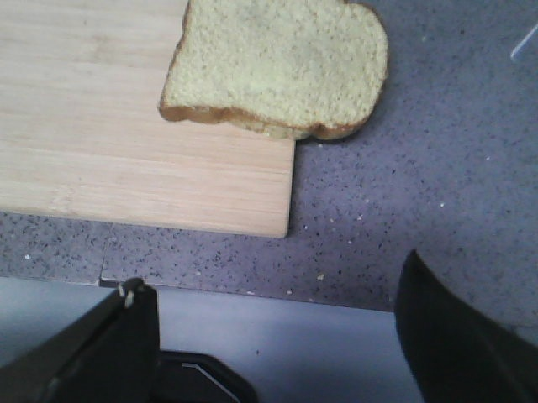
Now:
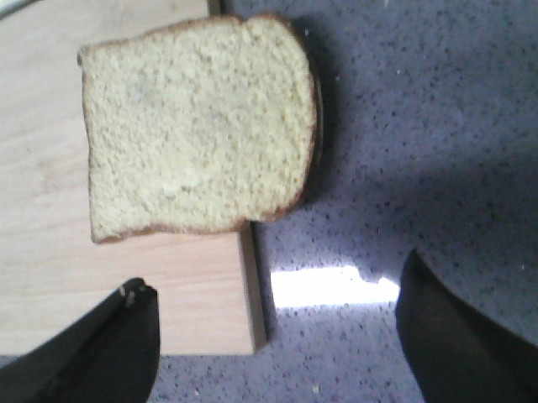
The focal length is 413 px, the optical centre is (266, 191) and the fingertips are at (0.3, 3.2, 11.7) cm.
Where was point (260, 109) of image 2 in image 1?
[348, 57]
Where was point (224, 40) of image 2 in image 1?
[331, 8]
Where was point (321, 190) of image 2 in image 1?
[357, 136]
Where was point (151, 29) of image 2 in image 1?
out of view
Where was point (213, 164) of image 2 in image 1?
[302, 80]
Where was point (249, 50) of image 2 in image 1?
[348, 20]
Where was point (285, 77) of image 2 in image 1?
[370, 45]
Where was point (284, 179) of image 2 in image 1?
[356, 106]
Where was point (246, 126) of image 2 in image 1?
[336, 64]
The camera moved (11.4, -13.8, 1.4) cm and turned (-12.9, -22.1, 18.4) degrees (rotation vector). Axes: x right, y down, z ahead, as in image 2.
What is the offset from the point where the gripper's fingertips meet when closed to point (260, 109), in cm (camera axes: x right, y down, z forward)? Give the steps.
Same point in image 1: (348, 57)
Lens distortion: small
With the camera's turn undone = (348, 57) rotated by (12.9, 22.1, -18.4) degrees = (476, -144)
Shift in y = -144 - 109 = -253 px
Pixels from centre = -144 - 191 = -335 px
Depth = (focal length * move down - pixels from centre * move ahead) / shift = (413 * (-13.8) - (-335) * 1.4) / (-253) = (-5699.4 - (-469)) / (-253) = -5230.4 / (-253) = 20.7 cm
Right of the camera = (x - centre x) * depth / focal length = (260 - 266) * 20.7 / 413 = -0.3 cm
Down from the camera = (y - centre y) * depth / focal length = (109 - 191) * 20.7 / 413 = -4.1 cm
Offset = (right, down, depth) - fingertips = (-0.3, -4.1, 20.7) - (0.3, 3.2, 11.7) = (-0.6, -7.3, 9.0) cm
Between the fingers? no
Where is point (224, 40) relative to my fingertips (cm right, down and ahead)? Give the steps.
Same point in image 1: (331, 8)
Lens distortion: small
With the camera's turn undone = (331, 8) rotated by (12.9, 22.1, -18.4) degrees = (435, -197)
Shift in y = -197 - 40 = -237 px
Pixels from centre = -197 - 191 = -388 px
Depth = (focal length * move down - pixels from centre * move ahead) / shift = (413 * (-13.8) - (-388) * 1.4) / (-237) = (-5699.4 - (-543.2)) / (-237) = -5156.2 / (-237) = 21.8 cm
Right of the camera = (x - centre x) * depth / focal length = (224 - 266) * 21.8 / 413 = -2.2 cm
Down from the camera = (y - centre y) * depth / focal length = (40 - 191) * 21.8 / 413 = -8.0 cm
Offset = (right, down, depth) - fingertips = (-2.2, -8.0, 21.8) - (0.3, 3.2, 11.7) = (-2.5, -11.2, 10.1) cm
Between the fingers? no
